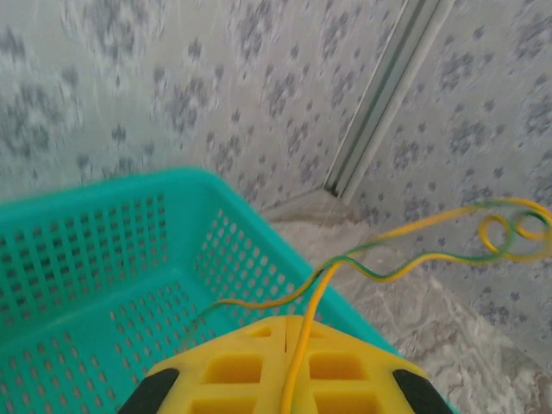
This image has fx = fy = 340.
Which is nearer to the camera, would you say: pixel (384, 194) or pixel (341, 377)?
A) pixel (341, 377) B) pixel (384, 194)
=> A
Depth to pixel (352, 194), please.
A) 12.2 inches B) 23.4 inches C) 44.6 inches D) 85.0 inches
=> B
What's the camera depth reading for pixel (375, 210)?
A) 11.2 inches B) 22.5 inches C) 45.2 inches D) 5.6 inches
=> B
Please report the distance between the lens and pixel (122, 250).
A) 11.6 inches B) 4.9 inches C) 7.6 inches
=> A
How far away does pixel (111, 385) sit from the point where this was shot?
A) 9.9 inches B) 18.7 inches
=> A
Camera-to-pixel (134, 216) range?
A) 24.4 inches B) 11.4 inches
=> B
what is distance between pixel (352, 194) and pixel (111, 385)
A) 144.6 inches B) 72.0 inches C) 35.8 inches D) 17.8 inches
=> D
